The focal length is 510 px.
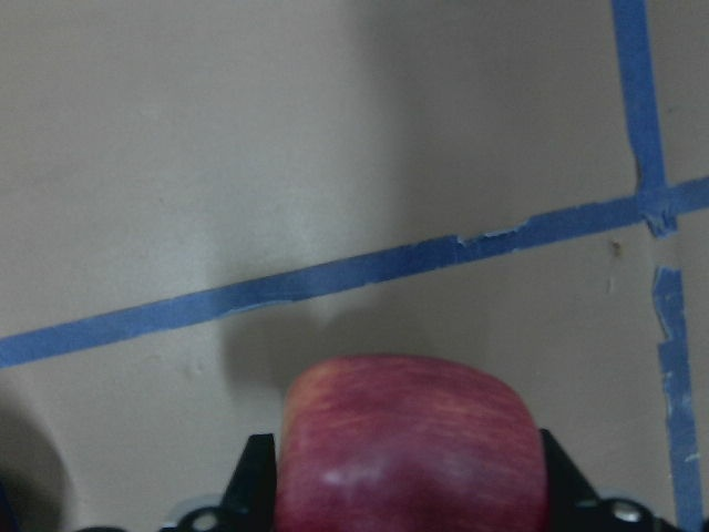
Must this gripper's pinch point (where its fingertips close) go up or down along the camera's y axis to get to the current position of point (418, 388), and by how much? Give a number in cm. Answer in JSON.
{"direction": "up", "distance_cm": 2.6}

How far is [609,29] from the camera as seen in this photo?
0.149 metres

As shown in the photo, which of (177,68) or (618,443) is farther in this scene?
(618,443)

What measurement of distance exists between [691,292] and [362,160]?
11.5 cm

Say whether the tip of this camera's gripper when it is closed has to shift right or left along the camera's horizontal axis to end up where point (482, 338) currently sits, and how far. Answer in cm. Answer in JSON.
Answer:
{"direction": "right", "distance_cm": 2.8}

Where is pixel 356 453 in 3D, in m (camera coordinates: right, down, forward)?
(0.000, 0.045, 0.124)

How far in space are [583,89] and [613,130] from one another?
16mm

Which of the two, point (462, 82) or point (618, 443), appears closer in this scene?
point (462, 82)

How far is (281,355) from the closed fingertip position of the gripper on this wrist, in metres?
0.048

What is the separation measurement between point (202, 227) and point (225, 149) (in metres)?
0.025

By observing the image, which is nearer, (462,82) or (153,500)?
(462,82)

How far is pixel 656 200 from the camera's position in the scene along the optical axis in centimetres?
16.0

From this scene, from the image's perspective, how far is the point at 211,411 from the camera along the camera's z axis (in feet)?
0.563

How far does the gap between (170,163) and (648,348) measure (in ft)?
0.539

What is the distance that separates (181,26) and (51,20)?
0.037m

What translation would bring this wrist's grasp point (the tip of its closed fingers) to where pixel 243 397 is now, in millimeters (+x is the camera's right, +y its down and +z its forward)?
(-50, -14, 11)

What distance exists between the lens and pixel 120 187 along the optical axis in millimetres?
156

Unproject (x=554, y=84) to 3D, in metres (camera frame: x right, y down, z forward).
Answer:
(0.058, -0.054, 0.152)

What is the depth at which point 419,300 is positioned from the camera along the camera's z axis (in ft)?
0.542

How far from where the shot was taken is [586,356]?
17.0 cm

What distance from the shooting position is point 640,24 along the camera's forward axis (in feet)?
0.490

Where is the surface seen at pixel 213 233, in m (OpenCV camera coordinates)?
(-0.045, -0.011, 0.160)

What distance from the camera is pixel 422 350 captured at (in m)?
0.169

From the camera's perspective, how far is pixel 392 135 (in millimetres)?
154

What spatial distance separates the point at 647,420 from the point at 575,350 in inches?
1.46
